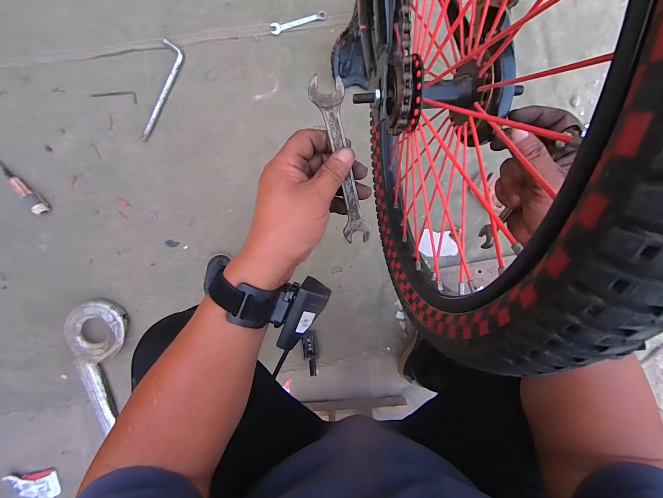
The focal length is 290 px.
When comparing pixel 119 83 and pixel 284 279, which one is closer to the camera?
pixel 284 279

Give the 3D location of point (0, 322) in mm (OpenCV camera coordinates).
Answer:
(-885, 196, 764)

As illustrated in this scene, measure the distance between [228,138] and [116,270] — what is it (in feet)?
1.513

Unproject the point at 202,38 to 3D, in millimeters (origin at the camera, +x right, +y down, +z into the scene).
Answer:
(-316, -515, 700)

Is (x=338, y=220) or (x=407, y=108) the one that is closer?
(x=407, y=108)

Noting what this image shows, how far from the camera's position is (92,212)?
73.8 centimetres

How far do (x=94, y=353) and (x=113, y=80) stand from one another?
703 millimetres

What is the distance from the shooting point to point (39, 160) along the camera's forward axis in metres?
0.713

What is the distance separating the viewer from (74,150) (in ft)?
2.360

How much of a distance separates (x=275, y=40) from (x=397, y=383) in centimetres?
95.6

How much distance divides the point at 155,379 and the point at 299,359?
1.940 ft

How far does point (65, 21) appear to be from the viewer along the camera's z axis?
68.4 centimetres

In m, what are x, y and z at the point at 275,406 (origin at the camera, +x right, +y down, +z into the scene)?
(-0.075, 0.212, 0.384)

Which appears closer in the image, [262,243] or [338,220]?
[262,243]

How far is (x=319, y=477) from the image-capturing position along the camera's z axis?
0.241 metres

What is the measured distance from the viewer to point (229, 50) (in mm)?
709

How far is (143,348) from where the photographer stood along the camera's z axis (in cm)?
33.5

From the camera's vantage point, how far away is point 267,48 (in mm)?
713

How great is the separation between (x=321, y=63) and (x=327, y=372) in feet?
2.673

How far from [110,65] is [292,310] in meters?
0.827

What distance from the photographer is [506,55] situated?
0.769 feet
